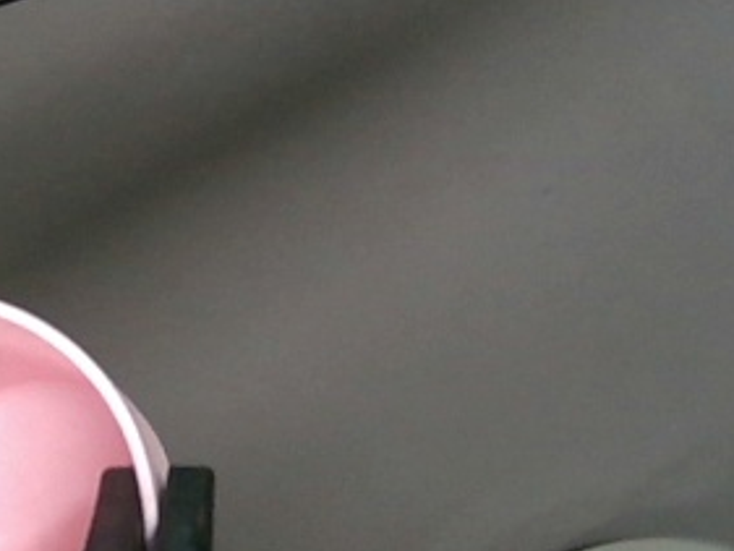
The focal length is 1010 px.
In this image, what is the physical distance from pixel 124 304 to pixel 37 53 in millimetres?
147

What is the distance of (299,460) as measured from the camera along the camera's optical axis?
1.863 feet

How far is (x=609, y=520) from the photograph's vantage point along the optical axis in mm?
599

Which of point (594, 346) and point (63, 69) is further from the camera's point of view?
point (594, 346)

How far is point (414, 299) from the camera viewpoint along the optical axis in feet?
1.886

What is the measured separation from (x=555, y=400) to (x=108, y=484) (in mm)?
461

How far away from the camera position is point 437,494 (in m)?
0.582

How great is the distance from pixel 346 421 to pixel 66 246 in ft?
0.596

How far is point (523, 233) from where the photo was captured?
1.916ft

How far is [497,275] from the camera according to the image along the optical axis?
0.582 metres

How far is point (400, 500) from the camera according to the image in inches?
22.78

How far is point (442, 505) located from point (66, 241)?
0.831 feet

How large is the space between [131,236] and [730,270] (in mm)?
335

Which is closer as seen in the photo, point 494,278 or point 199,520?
point 199,520

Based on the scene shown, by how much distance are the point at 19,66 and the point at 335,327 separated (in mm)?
227

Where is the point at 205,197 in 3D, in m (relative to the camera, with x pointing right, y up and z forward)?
(-0.090, 0.043, 0.552)

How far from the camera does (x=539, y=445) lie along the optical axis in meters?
0.591

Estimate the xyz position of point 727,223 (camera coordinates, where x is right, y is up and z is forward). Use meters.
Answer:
(0.199, 0.031, 0.603)

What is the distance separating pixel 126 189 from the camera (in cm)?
54.5

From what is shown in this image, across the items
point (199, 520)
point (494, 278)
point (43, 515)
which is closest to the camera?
point (199, 520)

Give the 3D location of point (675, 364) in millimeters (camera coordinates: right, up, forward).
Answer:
(168, -48, 602)

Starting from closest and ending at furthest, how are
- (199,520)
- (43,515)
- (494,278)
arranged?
1. (199,520)
2. (43,515)
3. (494,278)
